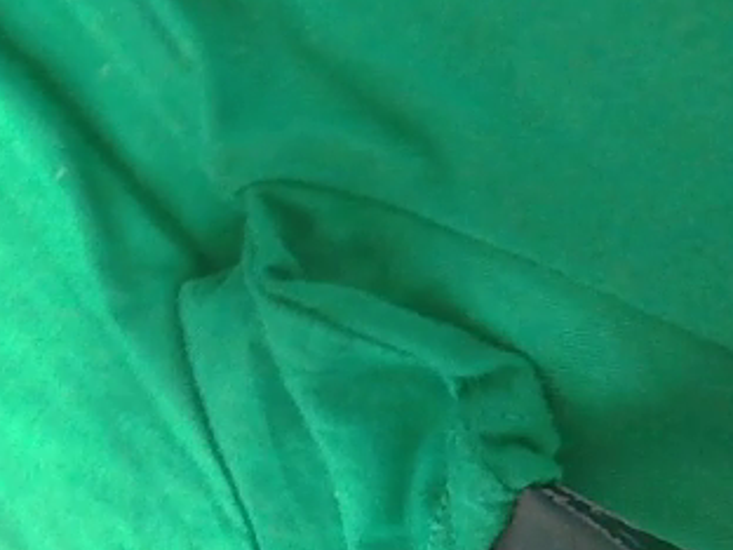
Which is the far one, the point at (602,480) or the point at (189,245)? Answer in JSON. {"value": "point at (189,245)"}
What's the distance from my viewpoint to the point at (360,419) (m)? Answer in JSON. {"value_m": 0.161}
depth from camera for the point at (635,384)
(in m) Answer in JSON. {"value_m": 0.148}
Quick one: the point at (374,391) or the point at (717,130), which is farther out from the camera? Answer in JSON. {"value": "point at (374,391)"}
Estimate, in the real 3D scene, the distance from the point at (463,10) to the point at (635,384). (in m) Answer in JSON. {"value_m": 0.063}
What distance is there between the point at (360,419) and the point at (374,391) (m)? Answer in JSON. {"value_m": 0.006}
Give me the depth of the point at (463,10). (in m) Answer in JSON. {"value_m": 0.144}
